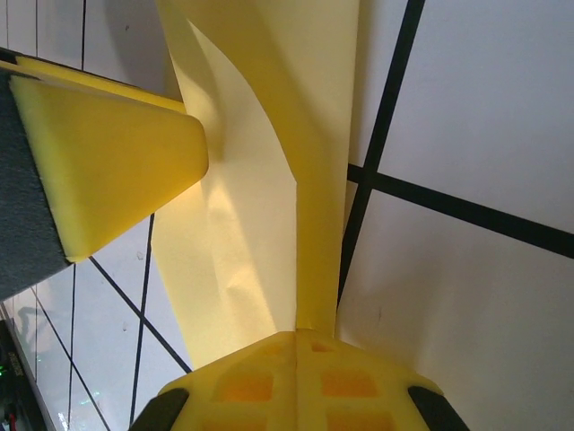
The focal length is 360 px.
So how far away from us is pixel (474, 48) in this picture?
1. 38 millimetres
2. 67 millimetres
2
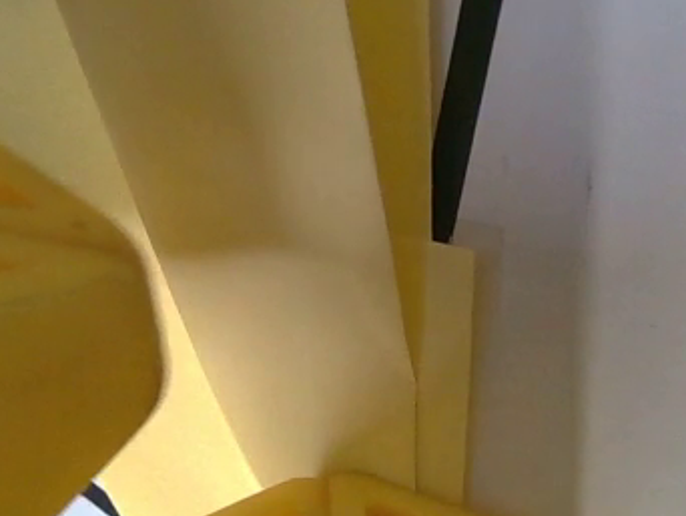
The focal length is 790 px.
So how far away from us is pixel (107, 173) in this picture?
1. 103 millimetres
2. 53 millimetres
1
